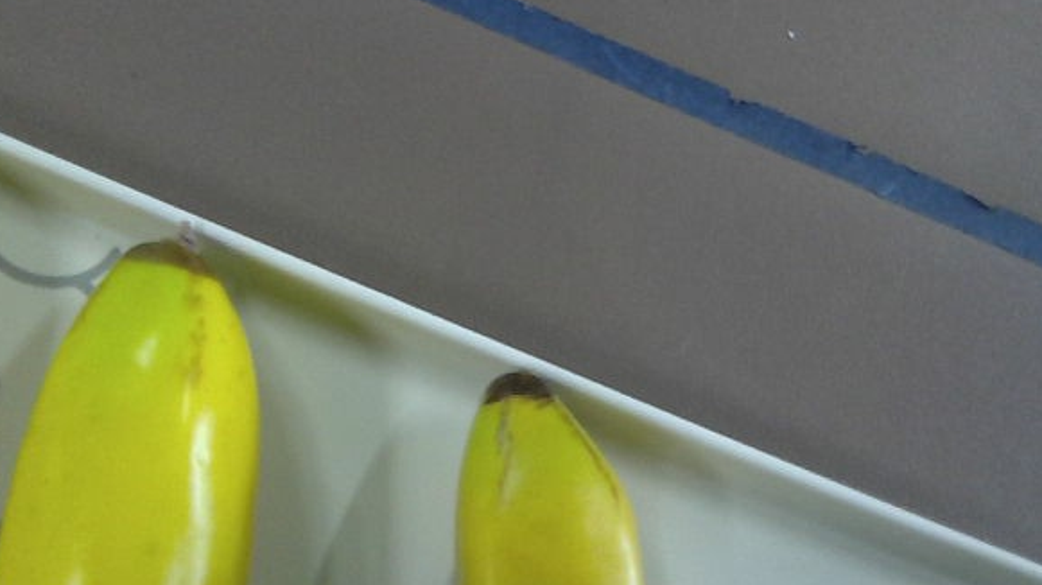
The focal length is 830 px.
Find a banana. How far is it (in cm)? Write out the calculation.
Position in the image: (128, 524)
Edges: (28, 430), (258, 455)
Apparent size = √((258 - 28)² + (455 - 430)²) = 231 px
Real size ≈ 3.7 cm
Depth = focal length × real size / apparent size = 830 × 3.7 / 231 = 13.3 cm
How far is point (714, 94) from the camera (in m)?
0.196
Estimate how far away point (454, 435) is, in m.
0.171
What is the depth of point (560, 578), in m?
0.138
